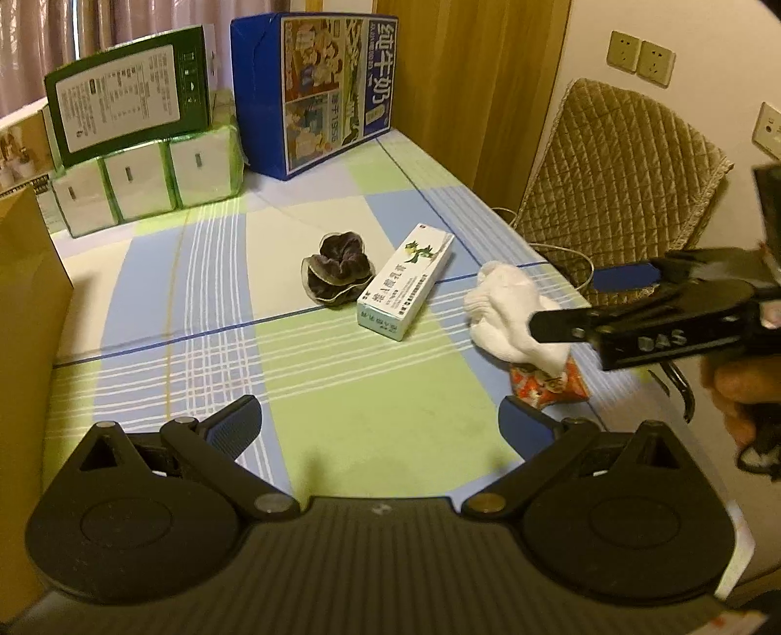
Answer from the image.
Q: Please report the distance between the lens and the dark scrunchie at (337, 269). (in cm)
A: 28.7
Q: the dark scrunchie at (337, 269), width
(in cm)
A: 6.0
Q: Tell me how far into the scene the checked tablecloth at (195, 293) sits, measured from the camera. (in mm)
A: 301
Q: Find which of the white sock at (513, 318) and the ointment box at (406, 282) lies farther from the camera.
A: ointment box
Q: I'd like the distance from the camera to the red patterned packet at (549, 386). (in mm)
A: 240
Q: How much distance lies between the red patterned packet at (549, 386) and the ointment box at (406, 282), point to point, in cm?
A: 13.7
